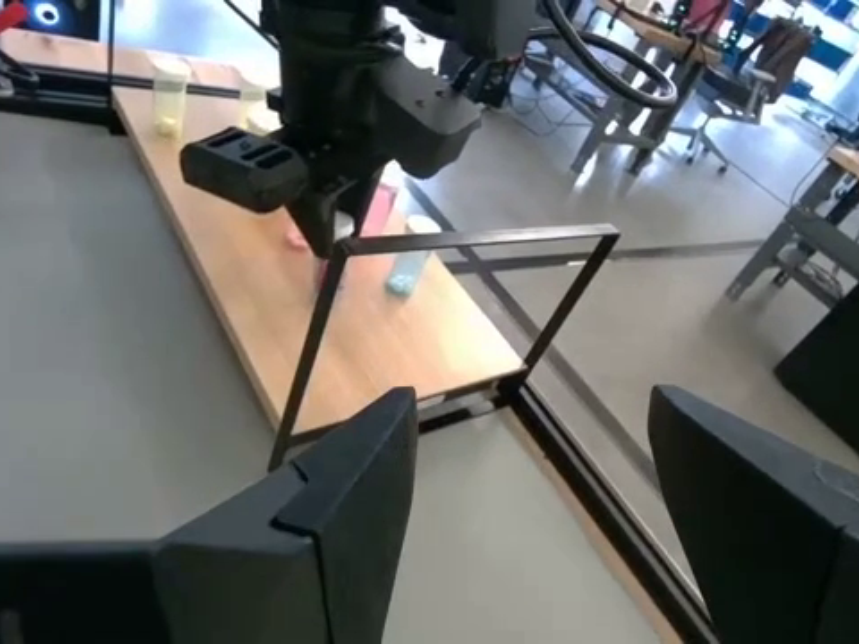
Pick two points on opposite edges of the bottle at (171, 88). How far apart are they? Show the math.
Physical span ~ 6.3 cm
Edge pixels: (171, 58), (171, 136)
Span in the image = 136 - 58 = 78 px
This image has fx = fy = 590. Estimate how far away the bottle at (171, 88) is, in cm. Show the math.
Distance = focal length * physical span / span in the image = 590 * 6.3 / 78 = 47.7 cm
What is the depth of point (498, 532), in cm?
39.0
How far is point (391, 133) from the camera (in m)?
0.315
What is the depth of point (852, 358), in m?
2.233
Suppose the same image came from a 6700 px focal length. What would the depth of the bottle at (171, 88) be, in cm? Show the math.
Distance = focal length * physical span / span in the image = 6700 * 6.3 / 78 = 541.2 cm
